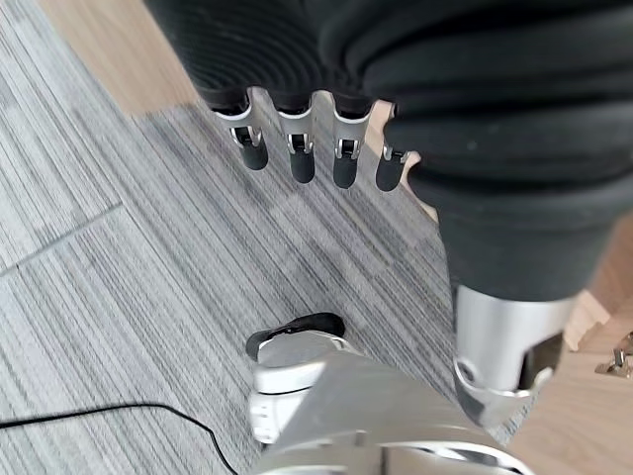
farther one between the point at 491,330 and the point at 137,221 - the point at 137,221
farther from viewpoint the point at 486,425 vs the point at 26,264 - the point at 26,264
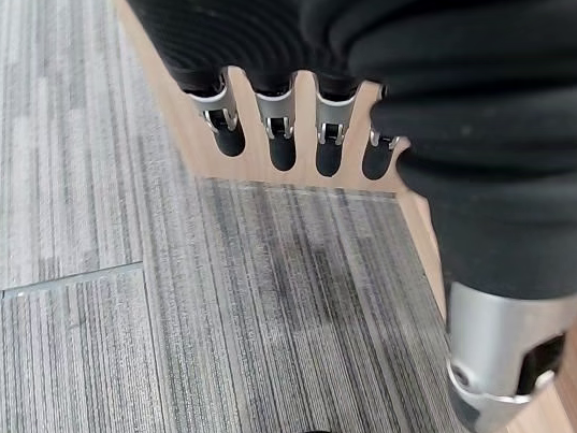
farther one between the point at 154,386 and the point at 24,233 - the point at 24,233
farther from viewpoint the point at 195,278 vs the point at 347,57 - the point at 195,278
